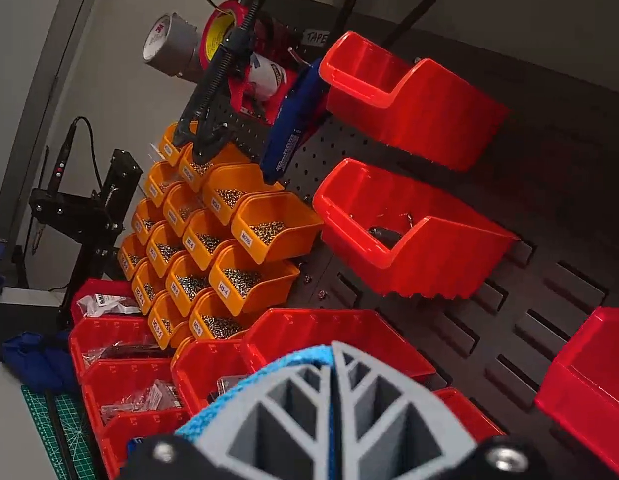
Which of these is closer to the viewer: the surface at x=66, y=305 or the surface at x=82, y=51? surface at x=66, y=305
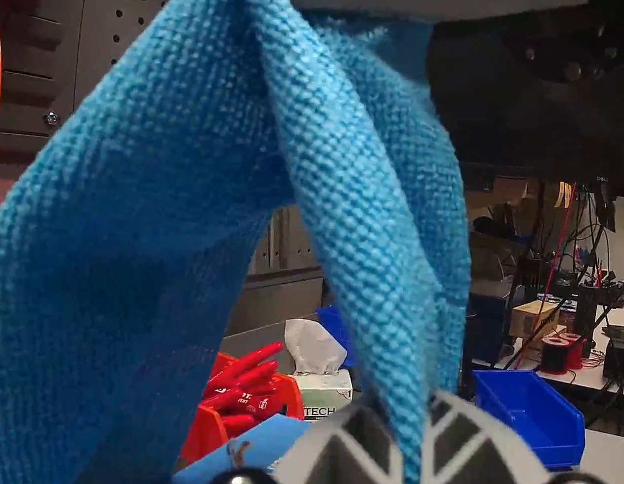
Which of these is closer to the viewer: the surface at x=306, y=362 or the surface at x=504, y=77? surface at x=504, y=77
